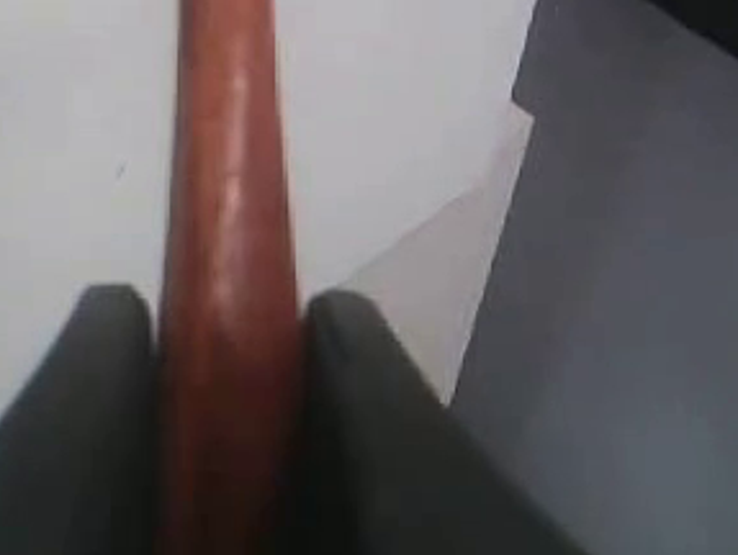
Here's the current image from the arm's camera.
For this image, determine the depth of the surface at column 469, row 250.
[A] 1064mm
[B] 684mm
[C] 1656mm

B

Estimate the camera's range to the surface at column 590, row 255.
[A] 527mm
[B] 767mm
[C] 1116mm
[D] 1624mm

C

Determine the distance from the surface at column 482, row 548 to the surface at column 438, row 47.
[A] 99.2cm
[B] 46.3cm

B

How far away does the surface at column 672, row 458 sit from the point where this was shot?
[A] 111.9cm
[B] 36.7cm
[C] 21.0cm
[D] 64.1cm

A

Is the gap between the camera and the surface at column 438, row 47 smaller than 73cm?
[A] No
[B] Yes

B

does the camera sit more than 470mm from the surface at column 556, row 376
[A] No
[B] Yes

B

